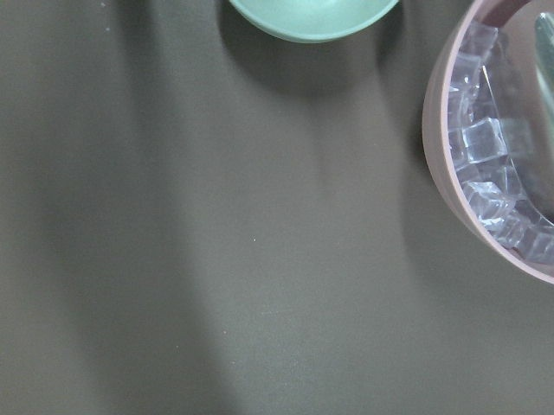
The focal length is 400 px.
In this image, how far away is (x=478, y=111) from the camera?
0.254 meters

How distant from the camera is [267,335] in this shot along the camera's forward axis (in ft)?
1.012

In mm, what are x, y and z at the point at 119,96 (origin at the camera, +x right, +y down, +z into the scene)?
(-114, -79, 286)

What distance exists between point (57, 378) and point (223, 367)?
12.4 centimetres

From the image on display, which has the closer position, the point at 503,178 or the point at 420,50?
the point at 503,178

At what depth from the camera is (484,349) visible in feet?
1.058

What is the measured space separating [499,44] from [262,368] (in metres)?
0.279

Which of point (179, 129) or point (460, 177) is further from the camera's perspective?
point (179, 129)

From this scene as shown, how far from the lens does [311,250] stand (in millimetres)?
306

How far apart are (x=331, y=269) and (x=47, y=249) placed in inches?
8.28

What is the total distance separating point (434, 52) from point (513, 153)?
4.05 inches

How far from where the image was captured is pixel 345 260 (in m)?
0.308

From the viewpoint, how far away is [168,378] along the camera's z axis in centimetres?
30.6

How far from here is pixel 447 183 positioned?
22.8 cm

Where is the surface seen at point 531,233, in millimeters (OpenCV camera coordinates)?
(157, 17, 247)

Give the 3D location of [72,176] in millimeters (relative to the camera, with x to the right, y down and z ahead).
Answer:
(-148, -21, 289)

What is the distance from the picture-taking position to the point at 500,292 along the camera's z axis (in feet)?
1.049

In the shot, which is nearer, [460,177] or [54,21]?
[460,177]

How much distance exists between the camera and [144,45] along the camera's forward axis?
0.934 feet

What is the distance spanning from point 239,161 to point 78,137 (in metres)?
0.116

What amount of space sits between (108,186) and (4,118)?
0.085m
